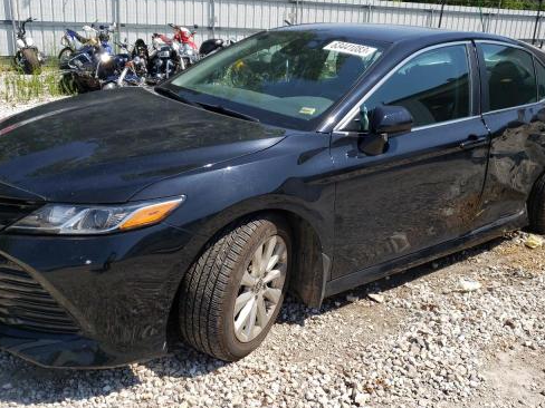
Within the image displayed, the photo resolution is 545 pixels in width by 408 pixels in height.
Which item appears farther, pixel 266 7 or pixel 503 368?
pixel 266 7

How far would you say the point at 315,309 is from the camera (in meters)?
3.41

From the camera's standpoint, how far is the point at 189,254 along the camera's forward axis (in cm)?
244

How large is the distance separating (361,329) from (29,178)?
6.20ft

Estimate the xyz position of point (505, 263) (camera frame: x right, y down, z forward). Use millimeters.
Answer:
(1662, 426, 4218)

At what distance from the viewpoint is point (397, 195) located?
3.20m

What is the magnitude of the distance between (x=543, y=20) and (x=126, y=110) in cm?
2123

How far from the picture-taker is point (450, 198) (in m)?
3.51

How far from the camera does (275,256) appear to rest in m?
2.84

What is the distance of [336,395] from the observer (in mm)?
2707

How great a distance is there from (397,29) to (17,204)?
8.13ft

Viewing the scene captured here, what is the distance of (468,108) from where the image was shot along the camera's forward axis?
3584 mm

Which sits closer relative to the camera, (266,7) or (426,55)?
(426,55)

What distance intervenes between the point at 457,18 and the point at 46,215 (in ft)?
63.1

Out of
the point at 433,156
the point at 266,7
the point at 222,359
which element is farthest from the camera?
the point at 266,7

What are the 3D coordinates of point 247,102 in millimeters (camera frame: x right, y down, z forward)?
(-138, -560, 3207)

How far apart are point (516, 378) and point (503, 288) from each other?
99 cm

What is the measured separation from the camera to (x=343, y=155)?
2912 mm

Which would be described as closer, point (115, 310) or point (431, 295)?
point (115, 310)

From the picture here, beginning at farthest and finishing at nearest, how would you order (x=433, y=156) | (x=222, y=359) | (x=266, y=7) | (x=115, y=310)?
(x=266, y=7), (x=433, y=156), (x=222, y=359), (x=115, y=310)

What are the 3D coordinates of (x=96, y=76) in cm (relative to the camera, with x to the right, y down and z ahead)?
(-278, -202, 924)

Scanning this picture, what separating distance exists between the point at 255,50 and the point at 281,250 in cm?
149

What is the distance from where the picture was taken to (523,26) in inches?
807
